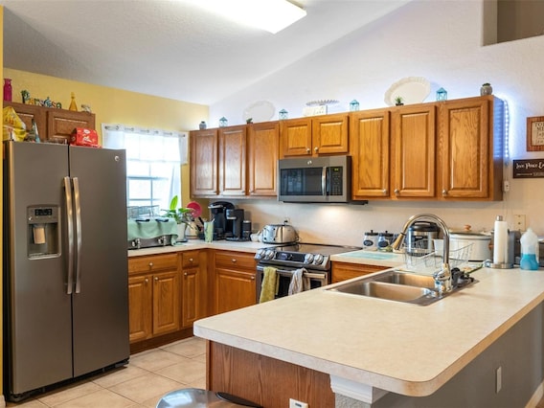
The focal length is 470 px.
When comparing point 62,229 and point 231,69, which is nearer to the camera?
point 62,229

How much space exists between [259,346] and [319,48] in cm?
362

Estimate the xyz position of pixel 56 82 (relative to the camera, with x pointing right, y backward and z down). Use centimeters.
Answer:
(-188, -415, -106)

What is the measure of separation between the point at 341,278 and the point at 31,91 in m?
3.00

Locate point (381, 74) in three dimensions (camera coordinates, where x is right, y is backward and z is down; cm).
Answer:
(97, -414, -114)

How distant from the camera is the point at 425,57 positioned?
12.8ft

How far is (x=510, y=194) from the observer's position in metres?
3.48

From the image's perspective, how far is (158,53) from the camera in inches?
161

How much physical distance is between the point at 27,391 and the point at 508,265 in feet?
10.7

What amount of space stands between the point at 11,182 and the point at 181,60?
1902 mm

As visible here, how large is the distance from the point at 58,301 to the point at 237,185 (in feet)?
6.79

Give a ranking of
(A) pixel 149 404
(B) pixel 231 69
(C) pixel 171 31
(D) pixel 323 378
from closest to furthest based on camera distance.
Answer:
(D) pixel 323 378, (A) pixel 149 404, (C) pixel 171 31, (B) pixel 231 69

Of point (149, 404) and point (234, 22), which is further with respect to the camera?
point (234, 22)

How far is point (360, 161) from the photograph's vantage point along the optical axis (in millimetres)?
3928

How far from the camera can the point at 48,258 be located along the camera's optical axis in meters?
3.26

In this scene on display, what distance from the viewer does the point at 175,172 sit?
515 cm

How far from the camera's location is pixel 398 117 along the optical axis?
3.70 m

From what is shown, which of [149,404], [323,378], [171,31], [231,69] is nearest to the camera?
[323,378]

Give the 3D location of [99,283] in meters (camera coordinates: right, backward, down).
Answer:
(-1.30, -3.57, 0.60)

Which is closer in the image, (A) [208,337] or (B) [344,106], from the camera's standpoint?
(A) [208,337]

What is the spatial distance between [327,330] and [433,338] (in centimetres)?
35

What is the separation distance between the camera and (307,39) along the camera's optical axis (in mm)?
4286

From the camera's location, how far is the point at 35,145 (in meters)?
3.19
